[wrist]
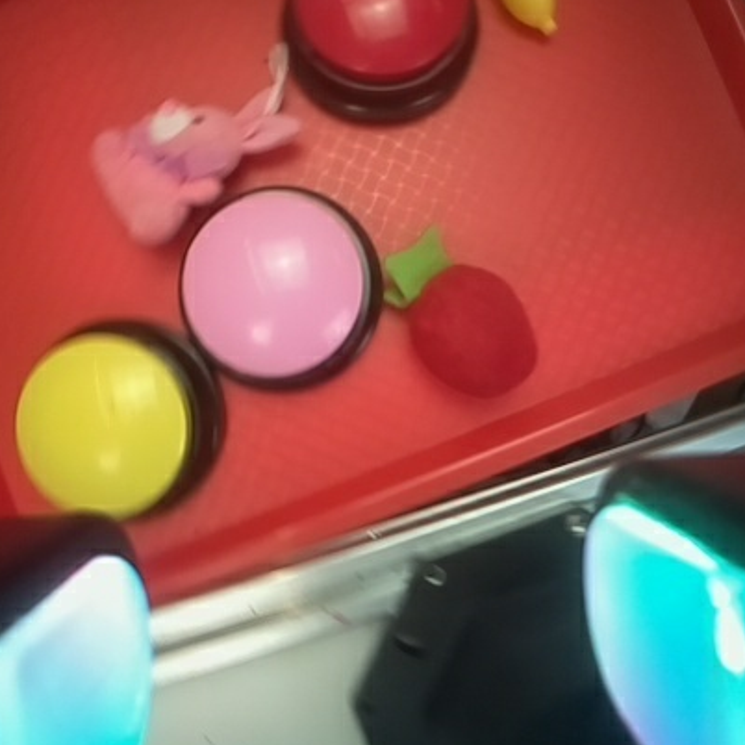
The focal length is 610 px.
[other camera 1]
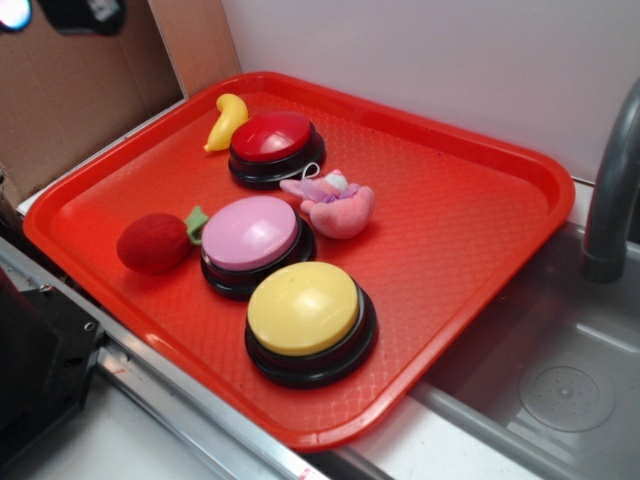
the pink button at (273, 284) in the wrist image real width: 7.7 cm.
